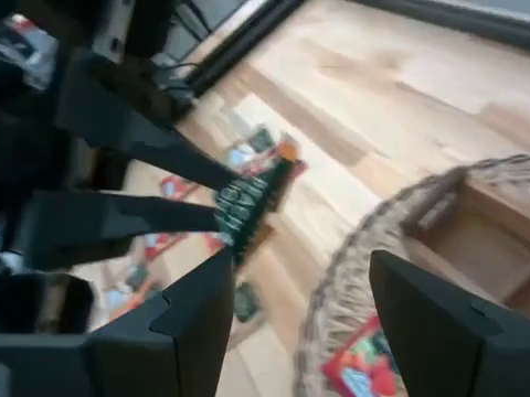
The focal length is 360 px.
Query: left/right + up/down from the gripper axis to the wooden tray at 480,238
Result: right 168 mm, down 81 mm
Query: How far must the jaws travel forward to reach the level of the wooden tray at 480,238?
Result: roughly 176 mm
